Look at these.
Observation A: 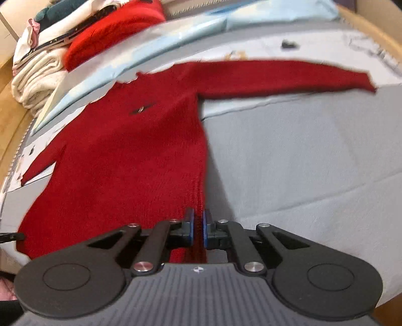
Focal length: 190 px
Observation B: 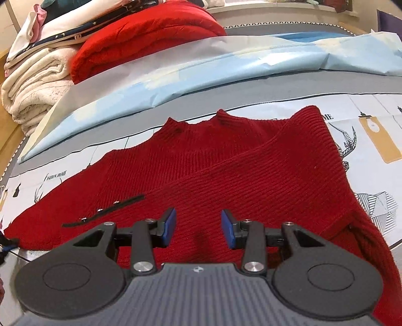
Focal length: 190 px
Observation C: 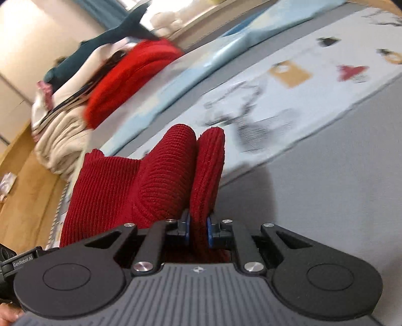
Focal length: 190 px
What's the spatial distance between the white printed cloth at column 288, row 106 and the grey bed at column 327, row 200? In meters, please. ~0.196 m.
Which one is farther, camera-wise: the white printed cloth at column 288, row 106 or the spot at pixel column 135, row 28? The spot at pixel column 135, row 28.
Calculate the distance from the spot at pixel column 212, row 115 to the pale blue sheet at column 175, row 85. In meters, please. ~0.343 m.
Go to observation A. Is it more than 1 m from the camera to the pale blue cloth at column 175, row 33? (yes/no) No.
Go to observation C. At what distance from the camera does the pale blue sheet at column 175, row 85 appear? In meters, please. ~0.694 m.
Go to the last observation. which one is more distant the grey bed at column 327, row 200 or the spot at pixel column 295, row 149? The spot at pixel column 295, row 149.
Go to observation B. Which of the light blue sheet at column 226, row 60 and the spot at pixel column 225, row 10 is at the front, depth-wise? The light blue sheet at column 226, row 60.
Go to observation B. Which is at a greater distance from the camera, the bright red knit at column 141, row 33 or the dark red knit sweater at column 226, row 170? The bright red knit.
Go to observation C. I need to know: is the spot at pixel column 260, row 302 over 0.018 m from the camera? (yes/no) Yes.
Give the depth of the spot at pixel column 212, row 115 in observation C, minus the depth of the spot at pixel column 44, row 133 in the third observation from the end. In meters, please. -0.324 m.
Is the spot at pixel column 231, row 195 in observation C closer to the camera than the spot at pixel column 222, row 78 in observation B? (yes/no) Yes.
